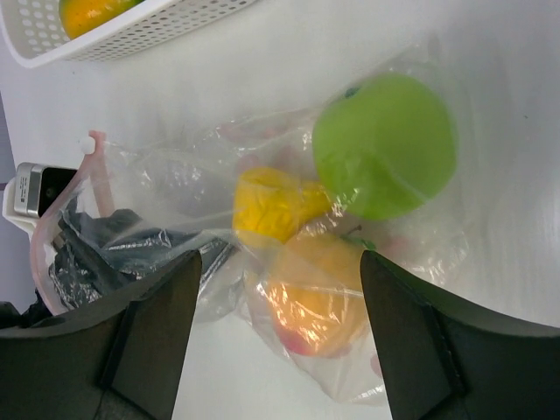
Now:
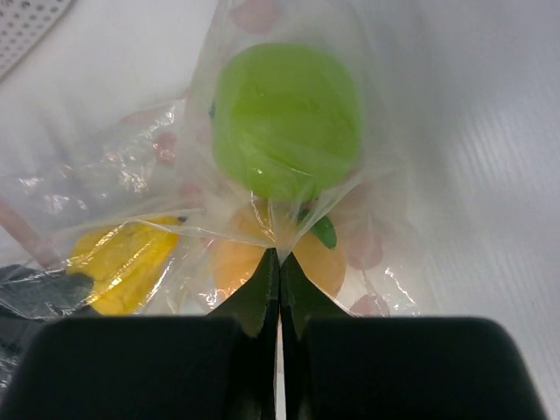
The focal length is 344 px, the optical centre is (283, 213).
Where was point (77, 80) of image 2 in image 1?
[230, 63]
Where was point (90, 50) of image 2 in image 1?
[255, 41]
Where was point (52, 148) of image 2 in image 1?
[179, 113]
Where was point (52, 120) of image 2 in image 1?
[191, 89]
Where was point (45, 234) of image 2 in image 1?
[148, 189]
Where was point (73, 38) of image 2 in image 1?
[241, 25]
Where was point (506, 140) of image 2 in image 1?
out of view
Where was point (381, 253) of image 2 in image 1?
hidden
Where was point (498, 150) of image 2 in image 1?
out of view
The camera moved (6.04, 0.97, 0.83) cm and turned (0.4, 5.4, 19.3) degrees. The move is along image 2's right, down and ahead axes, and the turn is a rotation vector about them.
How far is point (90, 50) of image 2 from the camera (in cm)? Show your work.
Same point in image 1: (255, 41)
Lens distortion: small
Without the rotation = (255, 41) rotated by (-0.4, -5.4, -19.3) degrees = (167, 65)
Shift in x = 167 − 90 = 77 px
Pixels from centre = 167 − 283 = -116 px
Depth = (focal length × move right − pixels from centre × move ahead) / shift = (344 × 6.04 − (-116) × 0.83) / 77 = (2077.76 − (-96.28)) / 77 = 2174.04 / 77 = 28.2 cm
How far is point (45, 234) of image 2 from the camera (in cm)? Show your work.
Same point in image 1: (148, 189)
Lens distortion: small
Without the rotation = (148, 189) rotated by (-0.4, -5.4, -19.3) degrees = (110, 244)
Shift in x = 110 − 45 = 65 px
Pixels from centre = 110 − 283 = -173 px
Depth = (focal length × move right − pixels from centre × move ahead) / shift = (344 × 6.04 − (-173) × 0.83) / 65 = (2077.76 − (-143.59)) / 65 = 2221.35 / 65 = 34.2 cm
